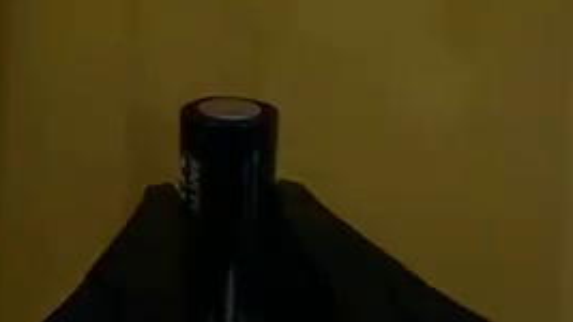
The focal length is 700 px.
Prompt: Can you tell how far the spot at pixel (561, 275) is from the camera (inches)? Digits only.
Response: 5.5

Prompt: Of the spot at pixel (355, 13) and the spot at pixel (222, 110), which sits deeper in the scene?
Response: spot at pixel (355, 13)

Prompt: Which one's further back, the spot at pixel (406, 20) or the spot at pixel (376, 282)?
Response: spot at pixel (406, 20)

Prompt: What's the spatial distance between the spot at pixel (95, 125) and the spot at pixel (222, 110) (inches)? Digits only.
Response: 1.7

Prompt: i need the depth for the spot at pixel (559, 217)
Answer in inches. Digits only.
Response: 5.5

Prompt: How far away from the viewer does the spot at pixel (95, 125) sit (inches)? Digits only.
Response: 5.0

Prompt: Measure how far the spot at pixel (559, 217) and the spot at pixel (561, 275) are from each other. Answer in inches. Digits only.
Response: 0.4

